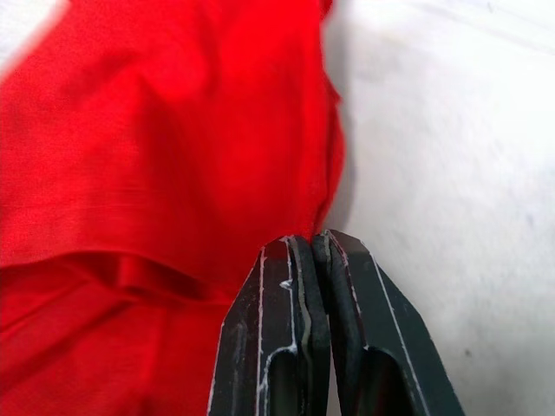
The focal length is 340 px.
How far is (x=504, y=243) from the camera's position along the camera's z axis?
0.352ft

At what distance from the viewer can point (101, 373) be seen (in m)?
0.09

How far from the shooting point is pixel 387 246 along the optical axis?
108mm

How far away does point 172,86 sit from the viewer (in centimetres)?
12.7

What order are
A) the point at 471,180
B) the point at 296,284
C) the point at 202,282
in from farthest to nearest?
1. the point at 471,180
2. the point at 202,282
3. the point at 296,284

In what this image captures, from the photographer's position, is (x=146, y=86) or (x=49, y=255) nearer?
(x=49, y=255)

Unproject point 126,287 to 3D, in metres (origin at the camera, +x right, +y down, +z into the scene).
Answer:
(-0.041, 0.022, 0.092)

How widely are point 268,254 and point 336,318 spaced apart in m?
0.02

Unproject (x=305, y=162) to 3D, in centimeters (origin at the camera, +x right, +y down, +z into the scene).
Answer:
(0.9, -1.4, 11.1)

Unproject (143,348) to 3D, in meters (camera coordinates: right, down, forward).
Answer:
(-0.036, 0.038, 0.090)

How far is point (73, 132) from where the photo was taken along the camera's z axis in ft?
0.38

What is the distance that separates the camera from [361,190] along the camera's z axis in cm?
11.6

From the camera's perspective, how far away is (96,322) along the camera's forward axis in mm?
93

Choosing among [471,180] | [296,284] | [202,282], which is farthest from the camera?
[471,180]

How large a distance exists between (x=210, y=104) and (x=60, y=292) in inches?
3.08

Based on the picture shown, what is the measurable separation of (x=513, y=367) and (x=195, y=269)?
0.290 feet

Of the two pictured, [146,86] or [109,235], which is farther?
[146,86]

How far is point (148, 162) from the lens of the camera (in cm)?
10.4

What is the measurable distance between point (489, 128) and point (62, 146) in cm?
15.7

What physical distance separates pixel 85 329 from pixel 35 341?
0.047 feet

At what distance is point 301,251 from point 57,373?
74 mm

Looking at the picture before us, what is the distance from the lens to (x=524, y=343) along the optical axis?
0.299ft
